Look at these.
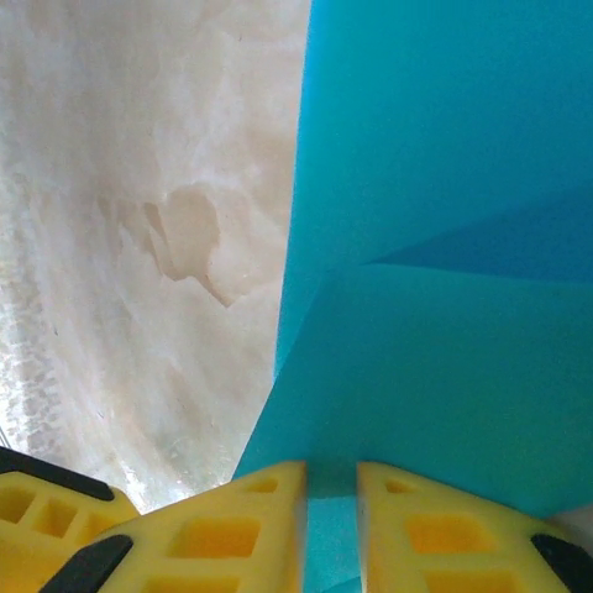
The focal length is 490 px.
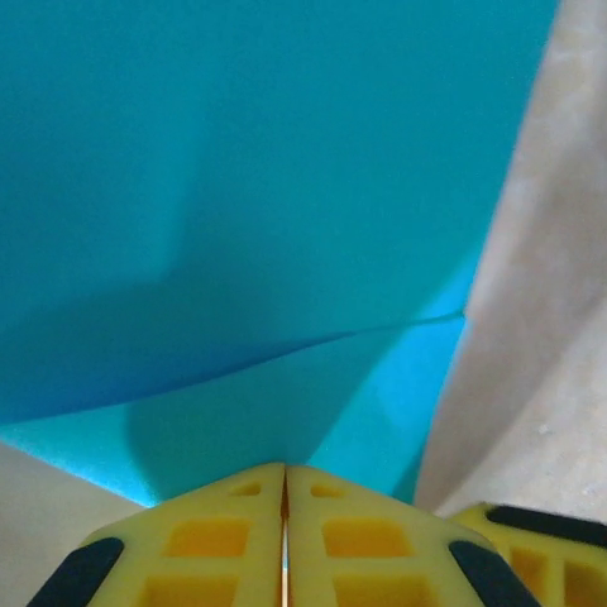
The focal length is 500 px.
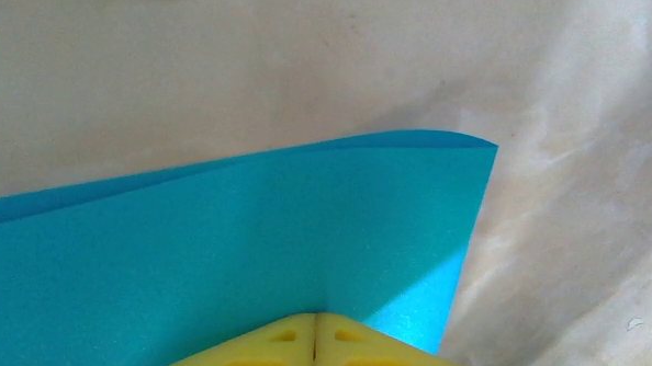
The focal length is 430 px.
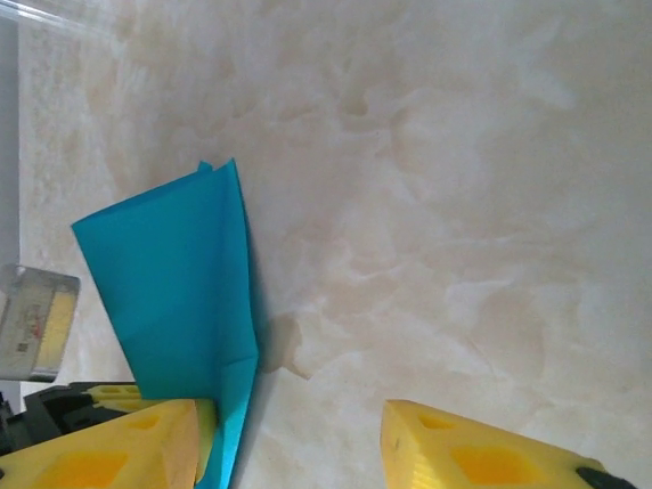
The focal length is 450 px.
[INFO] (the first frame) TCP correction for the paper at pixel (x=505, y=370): right by 2 centimetres, up by 4 centimetres
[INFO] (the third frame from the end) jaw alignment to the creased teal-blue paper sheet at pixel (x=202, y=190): left by 1 centimetre, up by 6 centimetres
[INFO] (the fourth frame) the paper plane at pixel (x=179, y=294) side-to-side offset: left by 5 centimetres
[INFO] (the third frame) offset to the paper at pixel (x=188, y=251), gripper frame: left by 2 centimetres, up by 3 centimetres, back by 1 centimetre
